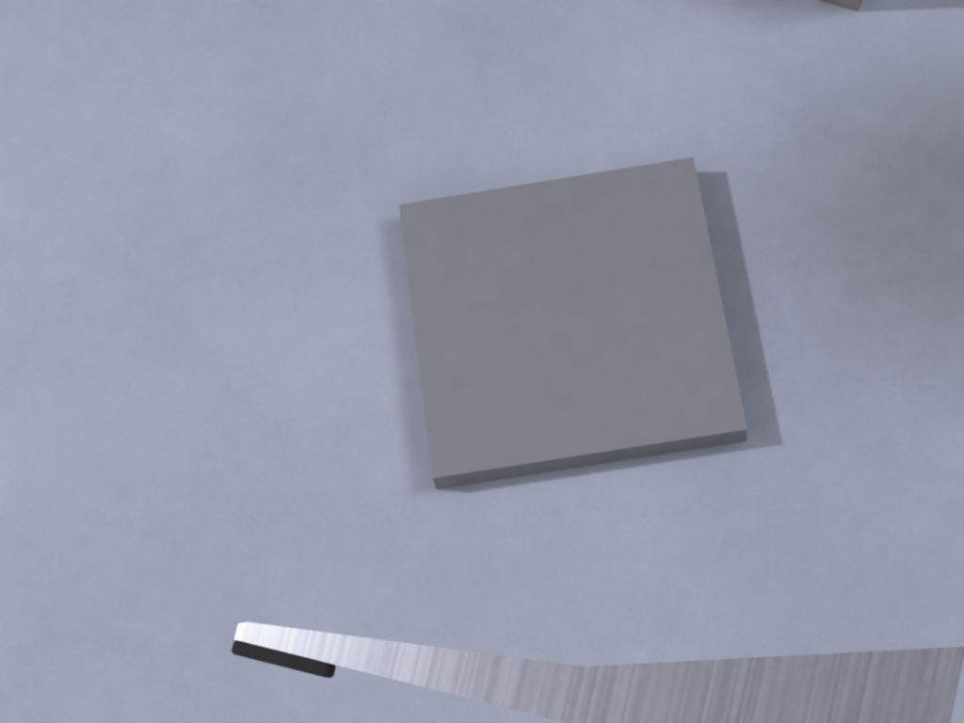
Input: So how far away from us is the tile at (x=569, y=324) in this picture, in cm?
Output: Around 47.7 cm.
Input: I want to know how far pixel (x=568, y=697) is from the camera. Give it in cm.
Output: About 30.0 cm from the camera.
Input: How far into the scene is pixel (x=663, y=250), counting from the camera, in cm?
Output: Approximately 48.2 cm.
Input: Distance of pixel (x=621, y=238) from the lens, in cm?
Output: 48.5 cm or so.
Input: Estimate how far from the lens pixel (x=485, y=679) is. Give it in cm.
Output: Around 30.4 cm.
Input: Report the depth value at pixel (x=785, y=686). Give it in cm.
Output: About 29.3 cm from the camera.
